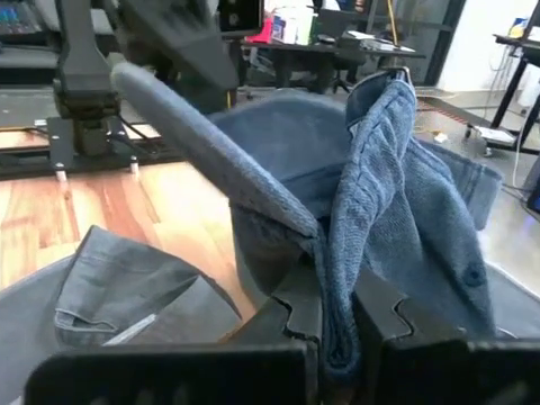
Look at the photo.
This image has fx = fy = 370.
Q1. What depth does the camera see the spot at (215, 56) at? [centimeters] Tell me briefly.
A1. Looking through the camera, the spot at (215, 56) is about 20.9 cm away.

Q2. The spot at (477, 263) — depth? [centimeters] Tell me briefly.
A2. Measured from the camera, the spot at (477, 263) is 13.3 cm away.

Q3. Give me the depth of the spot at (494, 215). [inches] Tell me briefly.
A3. The spot at (494, 215) is at a depth of 96.2 in.

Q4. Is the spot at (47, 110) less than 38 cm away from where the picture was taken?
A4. No

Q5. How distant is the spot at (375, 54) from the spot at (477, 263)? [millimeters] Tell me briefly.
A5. The estimated distance from the spot at (375, 54) to the spot at (477, 263) is 2942 mm.

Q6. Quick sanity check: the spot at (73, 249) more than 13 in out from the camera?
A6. Yes

